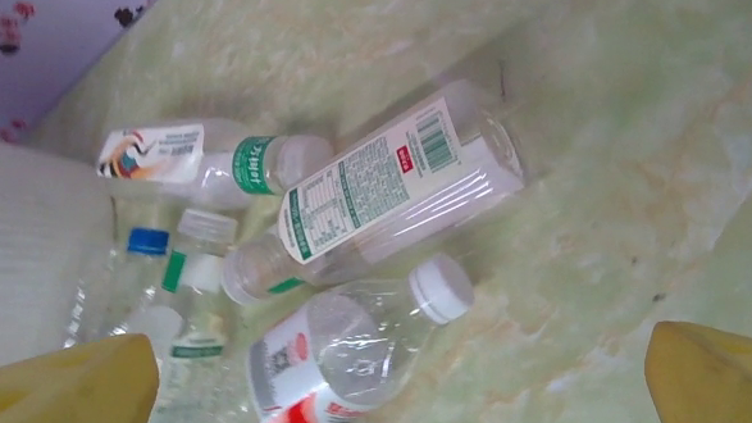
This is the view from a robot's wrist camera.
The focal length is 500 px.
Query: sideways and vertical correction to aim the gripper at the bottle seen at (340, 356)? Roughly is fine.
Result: 3 centimetres left and 12 centimetres down should do it.
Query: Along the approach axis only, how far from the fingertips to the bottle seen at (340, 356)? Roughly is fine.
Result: The bottle seen at (340, 356): 11 centimetres.
